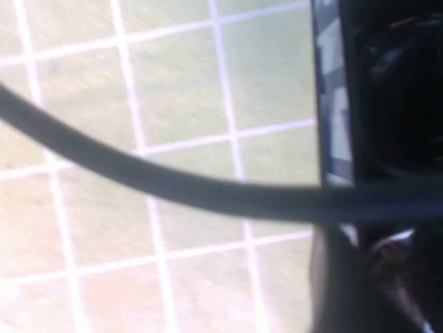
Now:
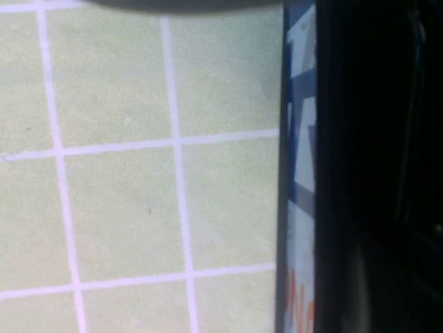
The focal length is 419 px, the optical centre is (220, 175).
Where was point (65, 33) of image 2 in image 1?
[142, 58]
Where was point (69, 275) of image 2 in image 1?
[155, 248]
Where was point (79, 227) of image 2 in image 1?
[160, 209]
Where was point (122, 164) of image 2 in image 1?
[191, 157]
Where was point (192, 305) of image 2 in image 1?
[253, 268]
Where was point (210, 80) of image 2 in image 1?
[256, 85]
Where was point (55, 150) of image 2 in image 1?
[138, 149]
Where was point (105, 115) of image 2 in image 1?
[176, 119]
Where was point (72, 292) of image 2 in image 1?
[157, 262]
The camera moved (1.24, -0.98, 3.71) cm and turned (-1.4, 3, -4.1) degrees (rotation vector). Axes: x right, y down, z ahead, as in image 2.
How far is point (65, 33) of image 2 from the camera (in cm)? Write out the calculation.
In image 1: (142, 58)
Lens distortion: small
Corrected for the turn = (142, 58) rotated by (1.4, -3, 4.1) degrees = (128, 39)
Parallax in x = 128 - 65 = 63 px
Pixels from centre = 128 - 220 = -92 px
Depth = (focal length · move right - pixels from centre · move ahead) / parallax = (419 · 1.24 - (-92) · 3.71) / 63 = (519.56 - (-341.32)) / 63 = 860.88 / 63 = 13.7 cm
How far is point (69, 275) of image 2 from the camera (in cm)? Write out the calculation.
In image 1: (155, 248)
Lens distortion: small
Corrected for the turn = (155, 248) rotated by (1.4, -3, 4.1) degrees = (128, 233)
Parallax in x = 128 - 69 = 59 px
Pixels from centre = 128 - 220 = -92 px
Depth = (focal length · move right - pixels from centre · move ahead) / parallax = (419 · 1.24 - (-92) · 3.71) / 59 = (519.56 - (-341.32)) / 59 = 860.88 / 59 = 14.6 cm
